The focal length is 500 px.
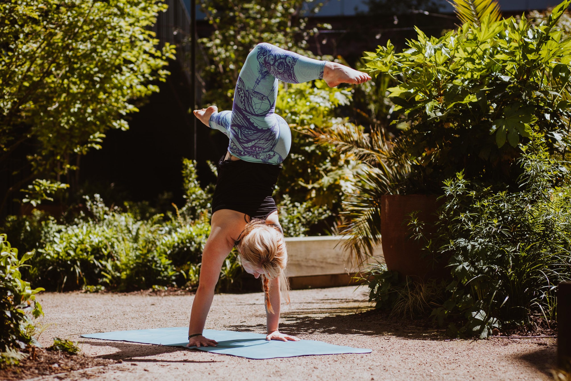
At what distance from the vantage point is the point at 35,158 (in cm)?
848

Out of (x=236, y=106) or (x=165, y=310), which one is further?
(x=165, y=310)

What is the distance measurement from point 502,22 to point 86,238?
19.0 feet

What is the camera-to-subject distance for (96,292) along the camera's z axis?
21.9 ft

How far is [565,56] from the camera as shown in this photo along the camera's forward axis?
4.00 meters

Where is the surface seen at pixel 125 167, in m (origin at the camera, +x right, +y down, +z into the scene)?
(-5.28, -0.75, 16.61)

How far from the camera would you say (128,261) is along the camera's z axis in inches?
267

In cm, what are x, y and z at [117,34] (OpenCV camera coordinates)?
(-252, -233, 754)

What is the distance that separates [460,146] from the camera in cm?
428

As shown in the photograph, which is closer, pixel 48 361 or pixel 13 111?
pixel 48 361

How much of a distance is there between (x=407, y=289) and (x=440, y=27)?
1362 cm

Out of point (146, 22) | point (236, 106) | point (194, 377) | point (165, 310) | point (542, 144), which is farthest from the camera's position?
point (146, 22)

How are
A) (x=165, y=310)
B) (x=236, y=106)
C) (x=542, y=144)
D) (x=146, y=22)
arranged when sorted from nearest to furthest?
(x=236, y=106)
(x=542, y=144)
(x=165, y=310)
(x=146, y=22)

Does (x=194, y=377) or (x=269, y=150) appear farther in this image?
(x=269, y=150)

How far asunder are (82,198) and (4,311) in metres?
9.20

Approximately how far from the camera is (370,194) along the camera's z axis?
558 centimetres

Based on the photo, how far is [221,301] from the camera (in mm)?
5910

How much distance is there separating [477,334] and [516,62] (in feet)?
7.07

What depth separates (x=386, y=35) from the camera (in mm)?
18266

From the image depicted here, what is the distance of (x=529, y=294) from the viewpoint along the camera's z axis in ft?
12.6

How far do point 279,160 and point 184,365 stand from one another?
4.87 feet

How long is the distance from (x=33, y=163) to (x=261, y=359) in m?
6.70

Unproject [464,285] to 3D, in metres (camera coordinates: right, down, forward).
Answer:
(1.43, 0.76, 4.04)
